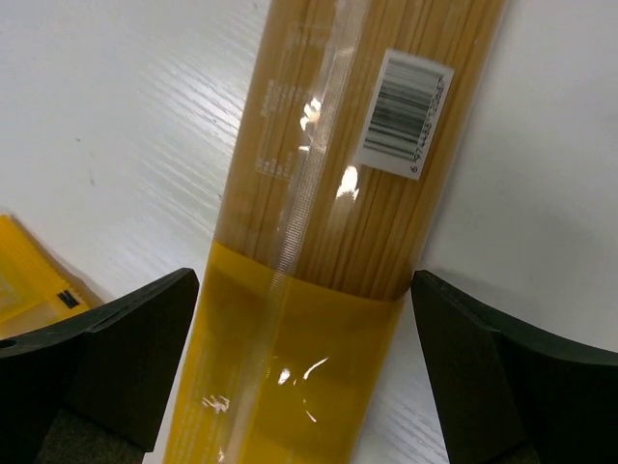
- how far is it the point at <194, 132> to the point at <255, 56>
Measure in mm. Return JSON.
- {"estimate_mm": 42}
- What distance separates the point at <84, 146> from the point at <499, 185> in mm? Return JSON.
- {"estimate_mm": 186}
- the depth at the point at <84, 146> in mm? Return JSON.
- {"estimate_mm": 177}
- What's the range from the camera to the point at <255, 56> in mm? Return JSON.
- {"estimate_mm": 160}
